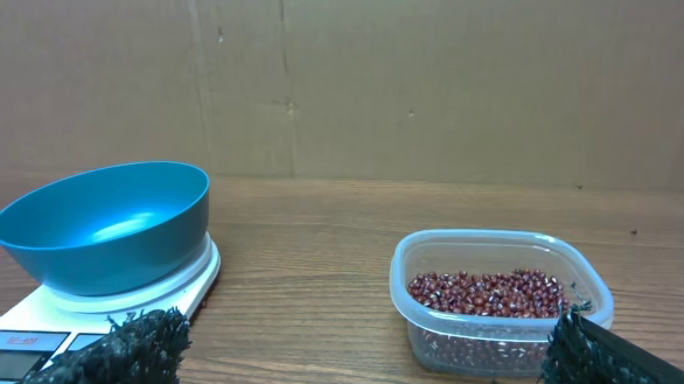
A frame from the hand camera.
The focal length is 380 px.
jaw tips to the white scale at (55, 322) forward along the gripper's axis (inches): 6.5
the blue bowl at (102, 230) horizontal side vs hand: left
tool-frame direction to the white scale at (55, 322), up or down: down
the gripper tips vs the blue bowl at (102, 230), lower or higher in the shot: lower
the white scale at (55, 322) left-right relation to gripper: left
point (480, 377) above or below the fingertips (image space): below
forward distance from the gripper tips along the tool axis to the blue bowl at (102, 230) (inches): 10.7
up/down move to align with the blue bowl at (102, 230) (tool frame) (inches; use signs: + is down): 5.2
